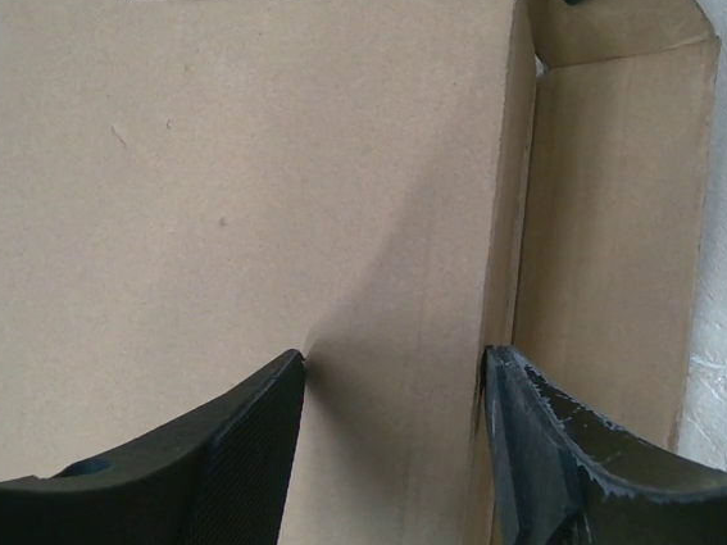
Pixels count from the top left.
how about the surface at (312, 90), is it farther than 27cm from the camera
no
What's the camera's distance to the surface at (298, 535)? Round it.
about 15cm
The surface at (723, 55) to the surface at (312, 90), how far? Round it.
about 14cm
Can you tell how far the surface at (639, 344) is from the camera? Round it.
about 17cm
